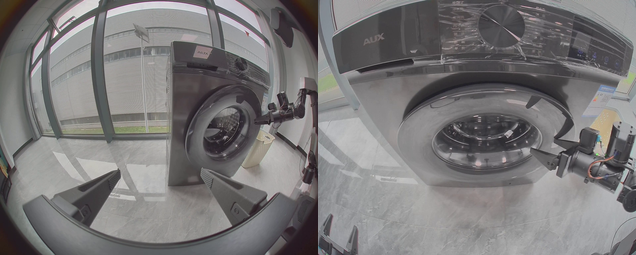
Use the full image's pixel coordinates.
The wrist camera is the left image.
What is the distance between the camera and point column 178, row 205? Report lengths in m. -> 0.436 m.
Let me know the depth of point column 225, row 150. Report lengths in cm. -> 42.0 cm.
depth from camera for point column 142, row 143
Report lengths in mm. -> 1101 mm.
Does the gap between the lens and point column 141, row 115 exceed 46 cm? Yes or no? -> Yes.
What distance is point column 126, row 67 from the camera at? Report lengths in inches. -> 33.7 in.
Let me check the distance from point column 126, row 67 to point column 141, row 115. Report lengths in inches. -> 24.9 in.
